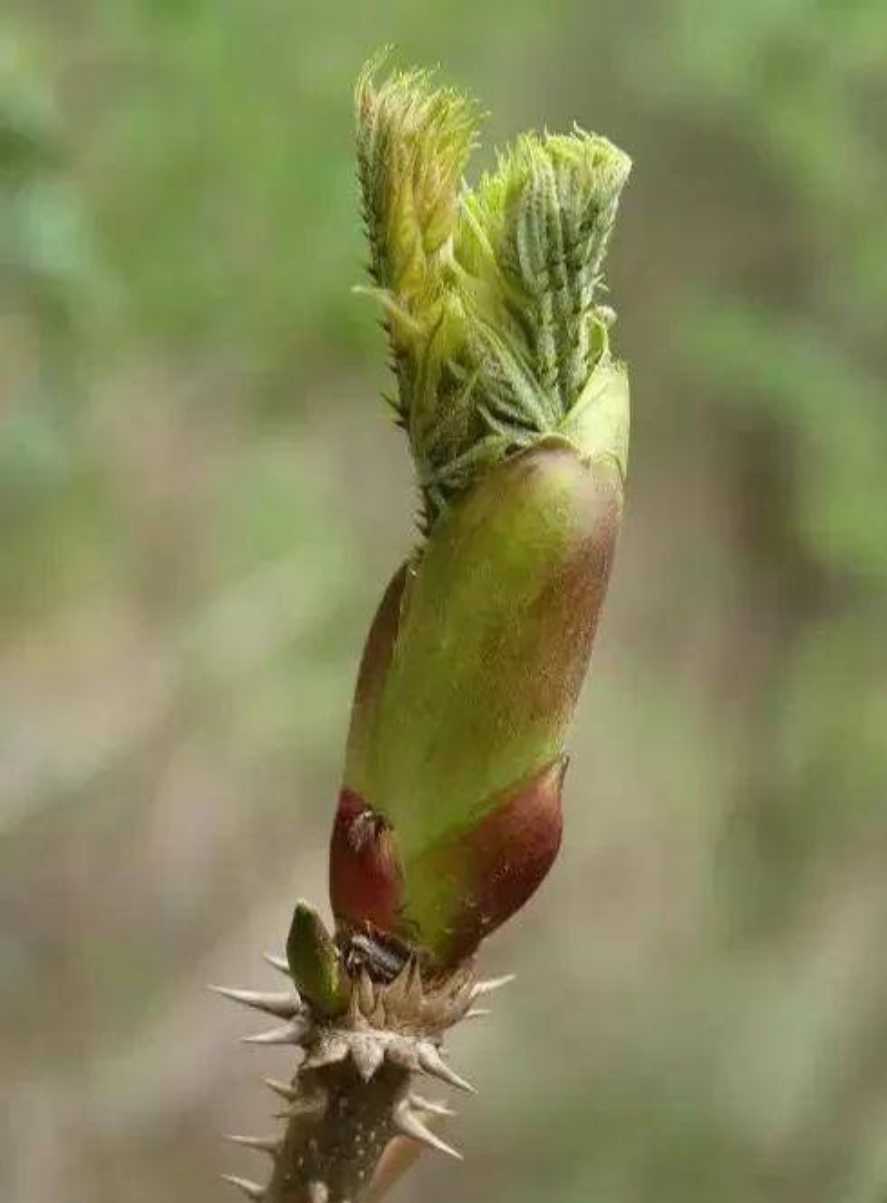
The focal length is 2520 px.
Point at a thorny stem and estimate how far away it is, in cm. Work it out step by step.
Location: (339, 1140)
Edge pixels: (288, 1202), (395, 1066)
Size in the image = √((395 − 288)² + (1202 − 1066)²) = 173 px
Actual size ≈ 1.7 cm
Distance from the camera = focal length × actual size / size in the image = 2520 × 1.7 / 173 = 24.8 cm
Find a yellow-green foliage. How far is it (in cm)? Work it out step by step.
Location: (484, 275)
Edge pixels: (455, 91), (505, 456)
Size in the image = √((505 − 455)² + (456 − 91)²) = 368 px
Actual size ≈ 3.3 cm
Distance from the camera = focal length × actual size / size in the image = 2520 × 3.3 / 368 = 22.6 cm
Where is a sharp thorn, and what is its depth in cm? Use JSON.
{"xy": [263, 1001], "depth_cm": 25.5}
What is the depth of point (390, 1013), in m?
0.243
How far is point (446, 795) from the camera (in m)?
0.239
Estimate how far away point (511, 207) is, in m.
0.226
